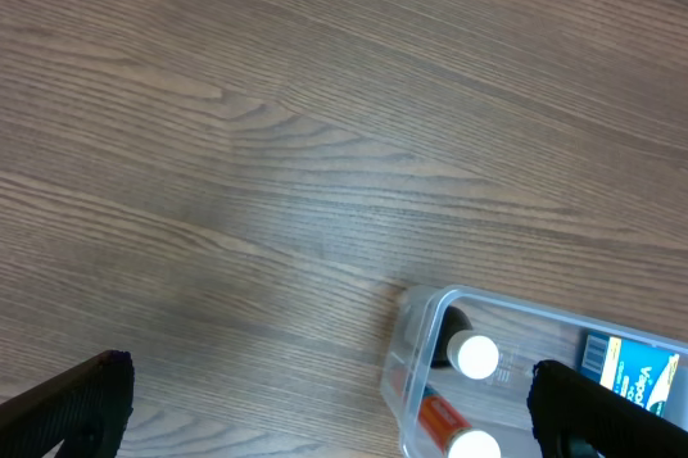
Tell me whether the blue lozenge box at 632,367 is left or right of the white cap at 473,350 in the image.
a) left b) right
b
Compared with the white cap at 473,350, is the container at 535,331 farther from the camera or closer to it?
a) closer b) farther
b
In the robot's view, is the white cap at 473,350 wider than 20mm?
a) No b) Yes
b
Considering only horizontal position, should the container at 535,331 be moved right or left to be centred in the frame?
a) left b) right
a
